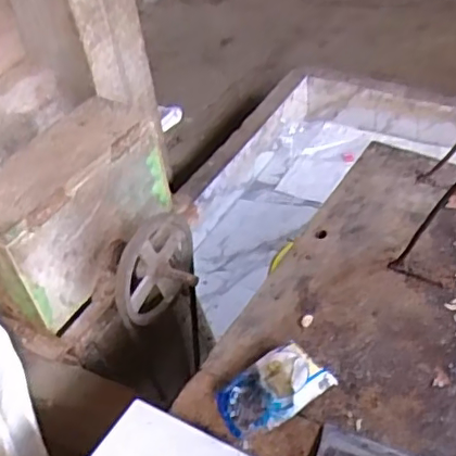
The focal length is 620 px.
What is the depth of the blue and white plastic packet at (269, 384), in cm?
74.2
